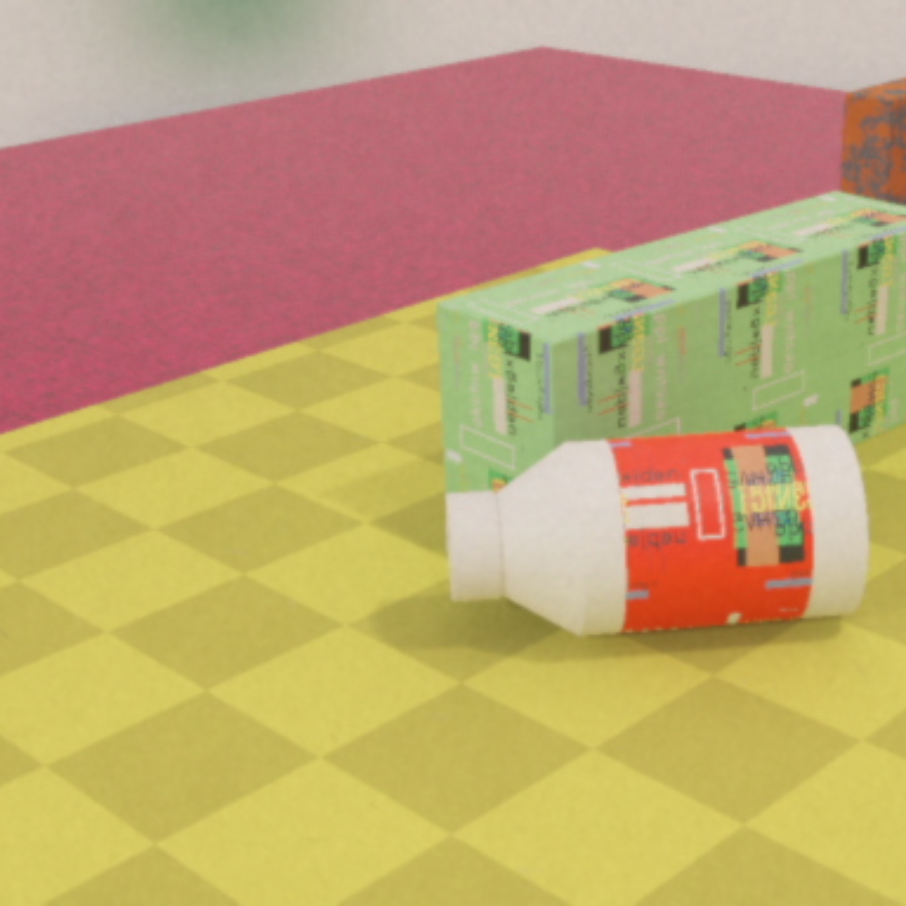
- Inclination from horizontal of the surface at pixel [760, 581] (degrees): 82°
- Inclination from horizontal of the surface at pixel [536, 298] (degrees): 0°
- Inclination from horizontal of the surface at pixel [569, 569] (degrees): 84°
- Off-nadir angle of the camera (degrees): 67°
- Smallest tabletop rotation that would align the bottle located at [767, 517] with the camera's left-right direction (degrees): 4°
